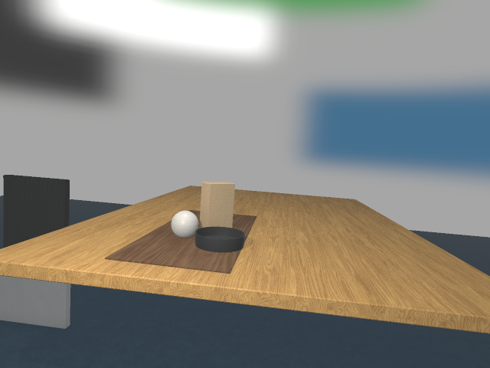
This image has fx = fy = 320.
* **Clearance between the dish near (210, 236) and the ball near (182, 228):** 10mm
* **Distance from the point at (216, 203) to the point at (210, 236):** 84mm
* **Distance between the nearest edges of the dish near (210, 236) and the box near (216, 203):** 6mm
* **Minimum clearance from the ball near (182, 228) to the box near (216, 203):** 16mm
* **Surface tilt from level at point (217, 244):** 88°
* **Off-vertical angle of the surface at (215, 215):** 0°
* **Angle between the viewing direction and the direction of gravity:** 85°
